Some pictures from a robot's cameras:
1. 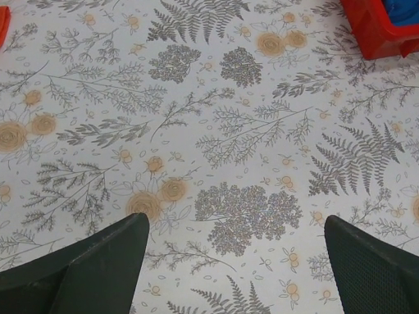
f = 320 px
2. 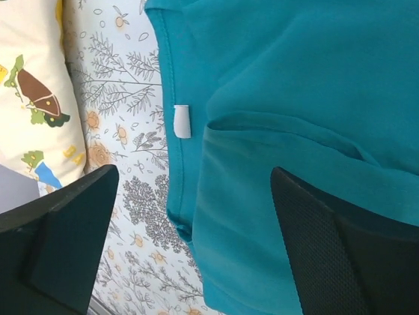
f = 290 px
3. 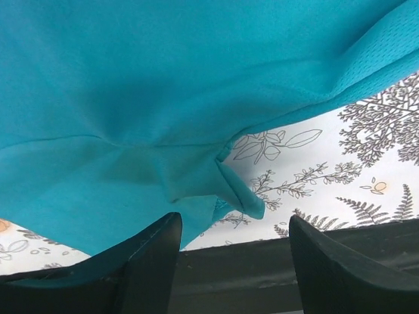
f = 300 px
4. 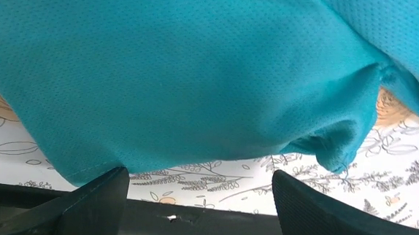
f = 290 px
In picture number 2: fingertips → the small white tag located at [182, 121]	7.9 centimetres.
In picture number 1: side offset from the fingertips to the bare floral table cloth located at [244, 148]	Right: 0.9 centimetres.
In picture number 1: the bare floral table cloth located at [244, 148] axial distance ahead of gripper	21.6 centimetres.
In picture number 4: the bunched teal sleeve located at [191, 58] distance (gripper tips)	6.8 centimetres.
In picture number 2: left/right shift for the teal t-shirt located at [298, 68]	Right: 5.8 centimetres.
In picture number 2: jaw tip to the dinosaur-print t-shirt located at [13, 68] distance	21.8 centimetres.
